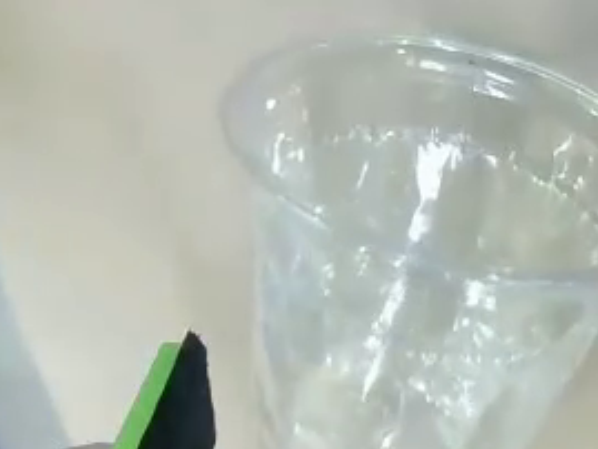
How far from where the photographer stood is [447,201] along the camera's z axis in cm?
19.6

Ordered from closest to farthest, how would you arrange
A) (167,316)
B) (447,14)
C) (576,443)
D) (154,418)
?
(154,418), (447,14), (576,443), (167,316)

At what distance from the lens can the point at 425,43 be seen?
0.185 m

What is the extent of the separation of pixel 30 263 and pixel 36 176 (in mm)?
30

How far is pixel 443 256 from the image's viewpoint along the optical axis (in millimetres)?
197

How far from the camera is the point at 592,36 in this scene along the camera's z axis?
0.172 meters

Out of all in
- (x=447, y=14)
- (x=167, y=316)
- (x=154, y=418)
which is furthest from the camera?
(x=167, y=316)

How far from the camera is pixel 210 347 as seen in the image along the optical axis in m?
0.236

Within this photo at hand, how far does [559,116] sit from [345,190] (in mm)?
56

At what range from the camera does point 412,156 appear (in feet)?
0.638

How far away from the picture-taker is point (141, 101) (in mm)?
213

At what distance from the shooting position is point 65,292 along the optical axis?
24.6 centimetres

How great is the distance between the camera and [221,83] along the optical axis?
20.4cm

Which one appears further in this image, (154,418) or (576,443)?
(576,443)

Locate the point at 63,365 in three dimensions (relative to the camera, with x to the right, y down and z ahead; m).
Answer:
(-0.079, 0.047, 0.259)

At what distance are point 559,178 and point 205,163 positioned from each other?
9.2 cm

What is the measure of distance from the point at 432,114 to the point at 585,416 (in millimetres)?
94

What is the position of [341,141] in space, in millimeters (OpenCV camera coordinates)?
(10, -20, 198)

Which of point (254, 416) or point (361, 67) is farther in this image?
point (254, 416)

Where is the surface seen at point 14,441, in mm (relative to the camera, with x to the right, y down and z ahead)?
(-602, 456, 1587)

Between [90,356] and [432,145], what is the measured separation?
0.434 feet

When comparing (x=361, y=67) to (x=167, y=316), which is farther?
(x=167, y=316)
